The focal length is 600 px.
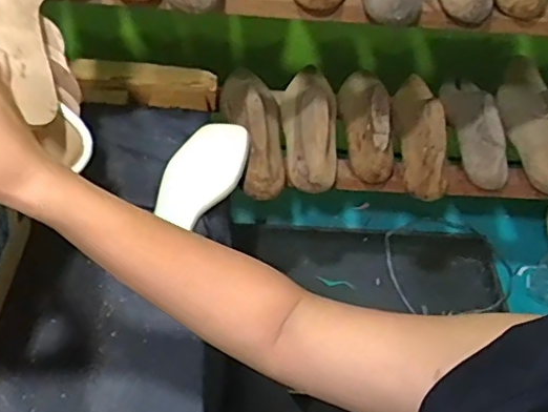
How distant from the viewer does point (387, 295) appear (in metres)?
0.93

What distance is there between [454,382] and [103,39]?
0.89 meters

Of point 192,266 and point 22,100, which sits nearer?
point 192,266

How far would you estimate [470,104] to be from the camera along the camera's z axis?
2.604 feet

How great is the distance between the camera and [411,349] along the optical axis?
341 mm

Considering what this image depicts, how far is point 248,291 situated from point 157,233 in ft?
0.24

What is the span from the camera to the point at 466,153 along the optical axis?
79.2cm

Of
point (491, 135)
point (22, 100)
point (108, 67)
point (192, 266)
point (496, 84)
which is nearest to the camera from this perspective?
point (192, 266)

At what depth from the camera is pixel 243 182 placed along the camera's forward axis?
0.73 metres

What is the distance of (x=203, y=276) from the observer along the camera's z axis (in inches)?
15.55

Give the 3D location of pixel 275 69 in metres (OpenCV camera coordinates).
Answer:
(0.003, -0.240, 1.068)

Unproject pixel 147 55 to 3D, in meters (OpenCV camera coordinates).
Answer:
(-0.219, -0.260, 1.043)

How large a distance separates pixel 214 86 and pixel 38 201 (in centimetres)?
51.7

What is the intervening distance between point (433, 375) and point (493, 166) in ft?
1.57

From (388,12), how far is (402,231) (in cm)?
51.2

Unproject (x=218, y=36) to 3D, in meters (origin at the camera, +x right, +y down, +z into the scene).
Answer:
(-0.092, -0.283, 1.012)

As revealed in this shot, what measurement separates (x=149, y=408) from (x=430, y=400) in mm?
292

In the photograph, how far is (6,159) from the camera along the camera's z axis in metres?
0.34

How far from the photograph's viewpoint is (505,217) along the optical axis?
106.0cm

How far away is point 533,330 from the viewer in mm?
275

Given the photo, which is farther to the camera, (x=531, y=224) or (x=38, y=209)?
(x=531, y=224)

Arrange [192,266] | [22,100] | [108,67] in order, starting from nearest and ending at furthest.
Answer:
[192,266]
[22,100]
[108,67]

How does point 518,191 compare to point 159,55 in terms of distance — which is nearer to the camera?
point 518,191
